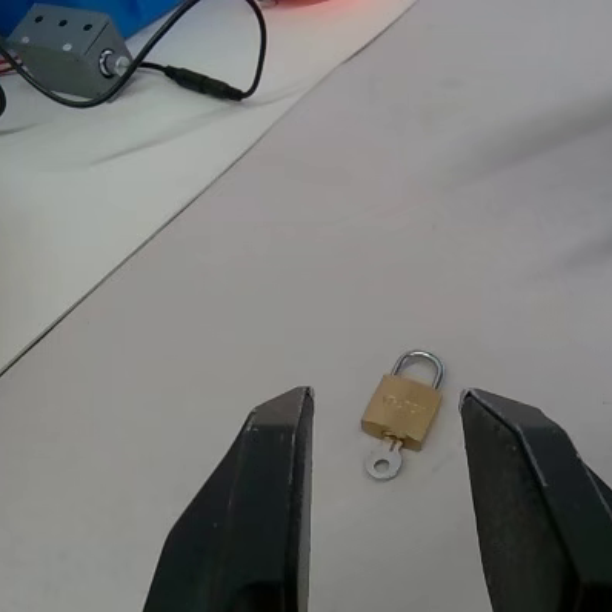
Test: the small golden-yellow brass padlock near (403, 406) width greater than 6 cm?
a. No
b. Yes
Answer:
a.
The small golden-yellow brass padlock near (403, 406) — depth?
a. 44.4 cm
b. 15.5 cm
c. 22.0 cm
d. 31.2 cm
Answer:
c.
